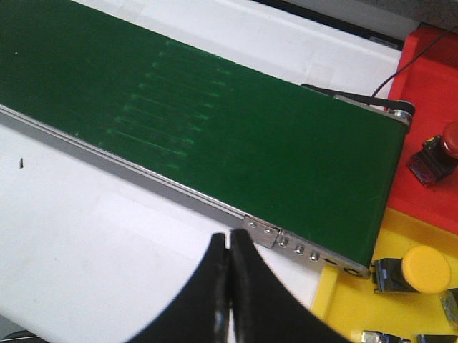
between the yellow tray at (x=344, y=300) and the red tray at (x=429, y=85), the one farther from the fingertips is the red tray.
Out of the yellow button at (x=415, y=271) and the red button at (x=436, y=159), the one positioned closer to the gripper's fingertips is the yellow button.
